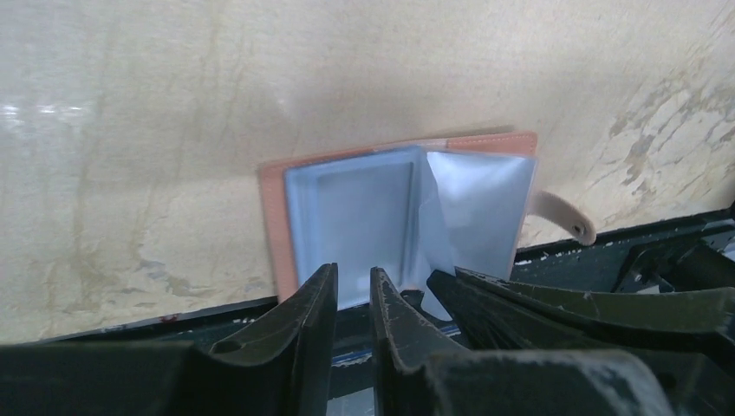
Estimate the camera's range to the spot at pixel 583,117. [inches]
9.8
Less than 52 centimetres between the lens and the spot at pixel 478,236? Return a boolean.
true
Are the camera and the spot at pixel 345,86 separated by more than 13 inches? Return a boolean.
false
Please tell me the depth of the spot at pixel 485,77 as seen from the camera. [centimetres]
20.0
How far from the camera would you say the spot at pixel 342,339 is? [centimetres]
27.1
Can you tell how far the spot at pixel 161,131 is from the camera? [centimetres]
15.0
